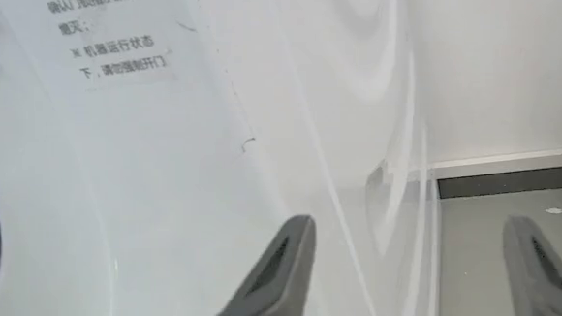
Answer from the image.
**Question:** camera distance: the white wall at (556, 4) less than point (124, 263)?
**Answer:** no

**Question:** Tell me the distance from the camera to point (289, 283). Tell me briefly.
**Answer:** Roughly 8.9 cm from the viewpoint.

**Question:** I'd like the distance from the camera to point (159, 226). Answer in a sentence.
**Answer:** It's roughly 20.4 cm from the lens.

